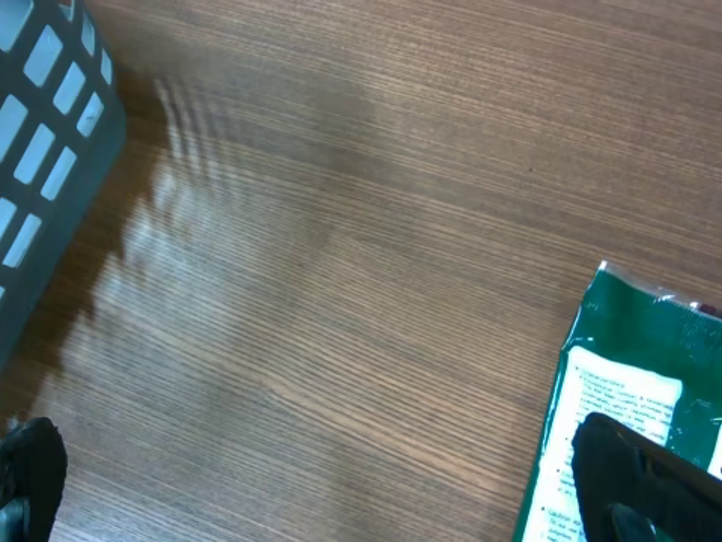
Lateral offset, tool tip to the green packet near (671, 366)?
About 17.0cm right.

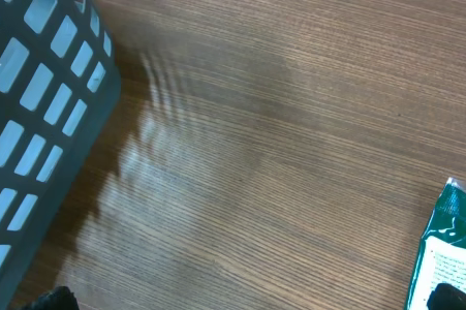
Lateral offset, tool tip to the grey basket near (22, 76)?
About 12.6cm left.

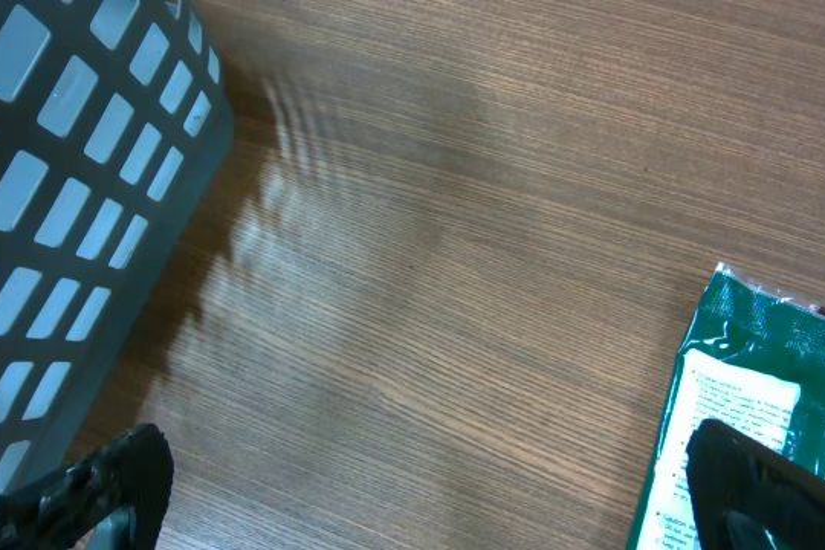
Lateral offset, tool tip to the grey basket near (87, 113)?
About 12.6cm left.

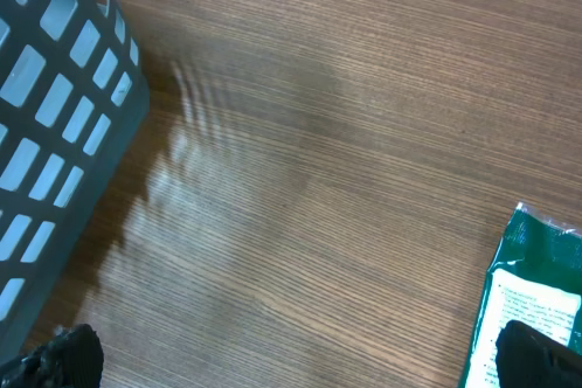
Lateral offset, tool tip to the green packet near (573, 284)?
About 17.0cm right.

